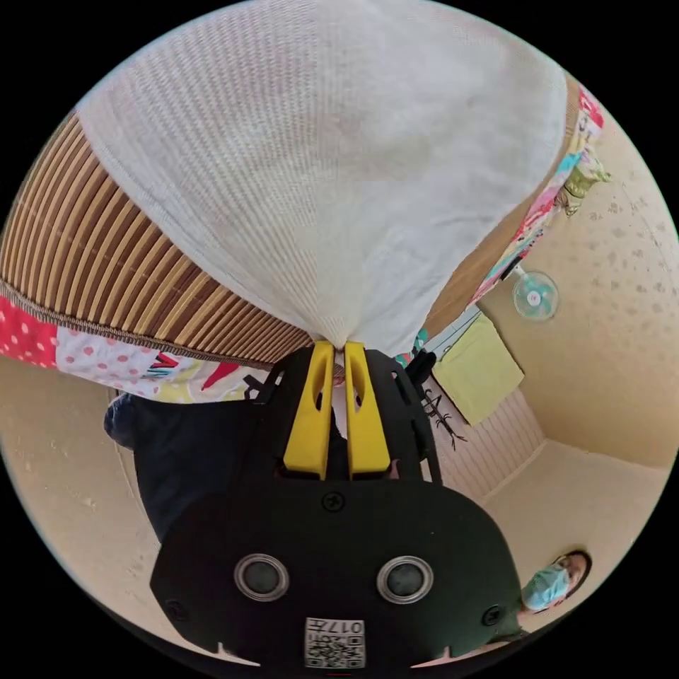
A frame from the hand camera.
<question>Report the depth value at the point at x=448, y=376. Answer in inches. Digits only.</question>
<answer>82.8</answer>
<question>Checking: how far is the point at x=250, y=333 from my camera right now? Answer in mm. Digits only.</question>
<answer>209</answer>
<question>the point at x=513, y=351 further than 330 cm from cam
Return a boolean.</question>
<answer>False</answer>
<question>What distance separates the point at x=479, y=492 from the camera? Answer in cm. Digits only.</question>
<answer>203.4</answer>
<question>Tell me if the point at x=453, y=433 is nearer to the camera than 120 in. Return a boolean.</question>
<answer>True</answer>
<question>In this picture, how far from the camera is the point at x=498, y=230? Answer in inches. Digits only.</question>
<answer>15.6</answer>
